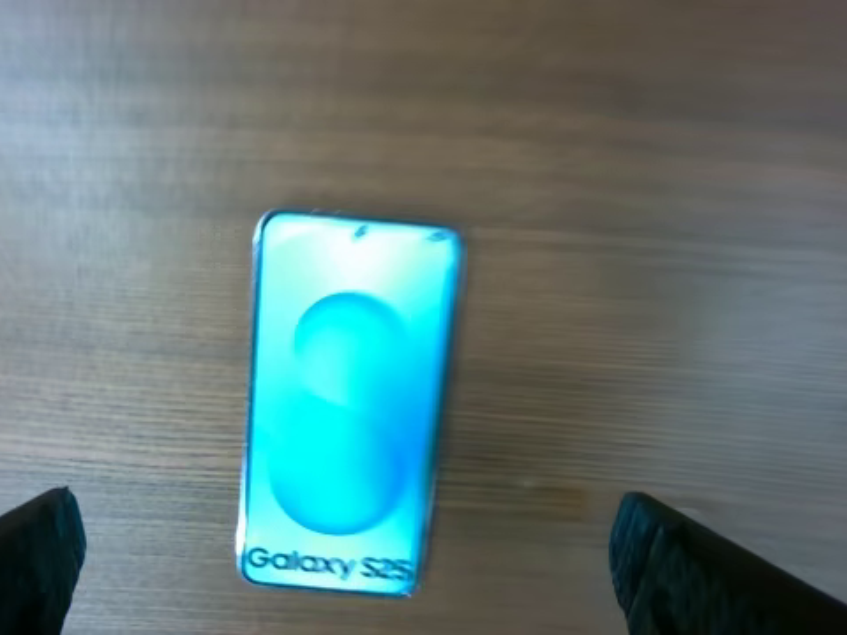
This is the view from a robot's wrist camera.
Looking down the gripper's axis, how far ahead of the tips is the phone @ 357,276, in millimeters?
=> 116
